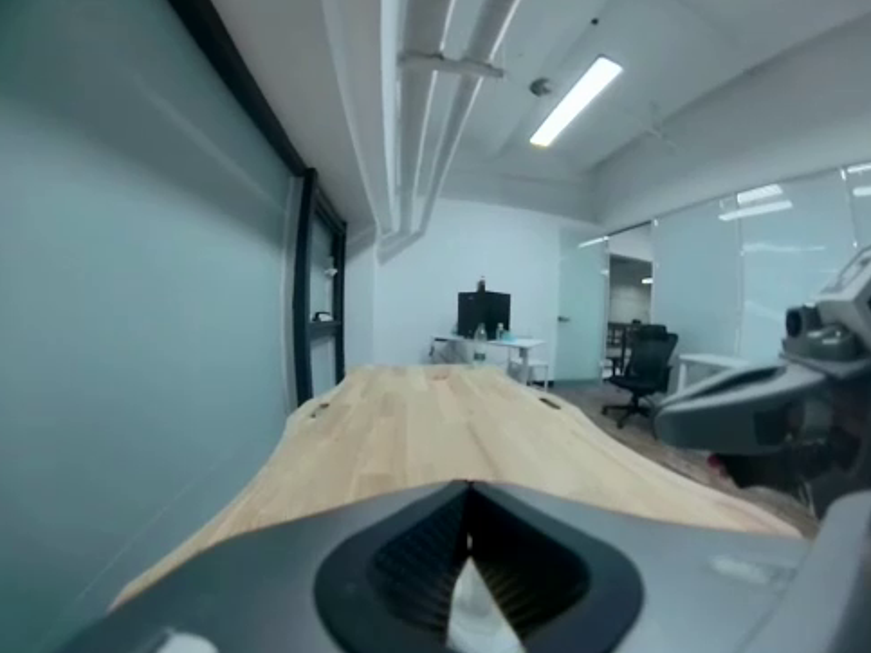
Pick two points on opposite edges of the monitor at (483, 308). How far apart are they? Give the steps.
Physical size ≈ 53.4 cm
Edges: (458, 307), (510, 311)
Size in the image = √((510 - 458)² + (311 - 307)²) = 52 px
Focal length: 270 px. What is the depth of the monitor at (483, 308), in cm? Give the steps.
Depth = focal length · physical size / size in the image = 270 · 53.4 / 52 = 277.3 cm
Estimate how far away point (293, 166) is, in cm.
105.3
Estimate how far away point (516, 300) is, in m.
3.579
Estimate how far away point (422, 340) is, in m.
3.332
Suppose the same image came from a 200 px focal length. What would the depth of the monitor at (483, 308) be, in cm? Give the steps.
Depth = focal length · physical size / size in the image = 200 · 53.4 / 52 = 205.4 cm
